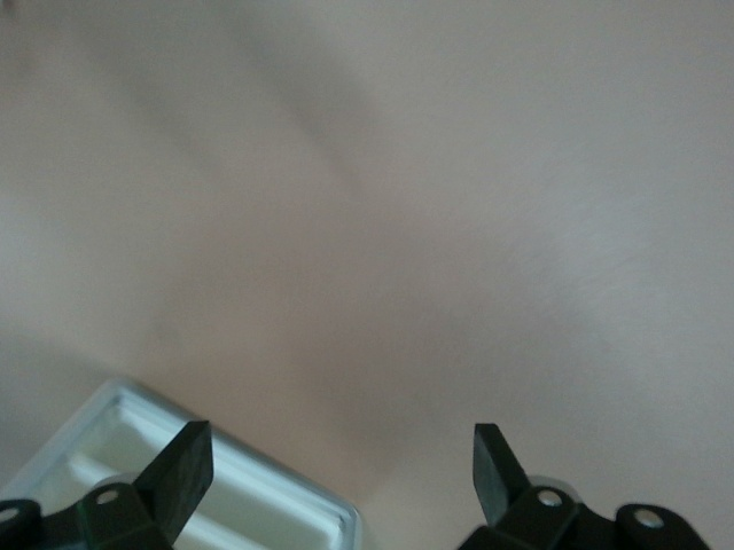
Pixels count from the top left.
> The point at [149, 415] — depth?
Approximately 42.1 cm
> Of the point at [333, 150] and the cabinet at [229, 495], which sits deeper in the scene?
The cabinet at [229, 495]
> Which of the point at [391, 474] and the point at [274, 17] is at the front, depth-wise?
The point at [274, 17]
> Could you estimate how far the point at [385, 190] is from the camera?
Approximately 32.4 cm
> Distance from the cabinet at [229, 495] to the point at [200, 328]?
Approximately 18.7 cm
